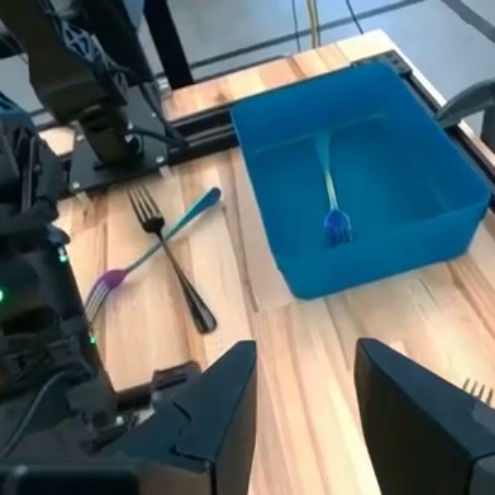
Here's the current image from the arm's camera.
### distance from camera to the slim iridescent utensil located at (110, 280), in inches? Number only.
19.3

### Compute the lateral displacement of the slim iridescent utensil located at (110, 280) from the center of the fingertips. [inches] Number only. Positive means left.
6.5

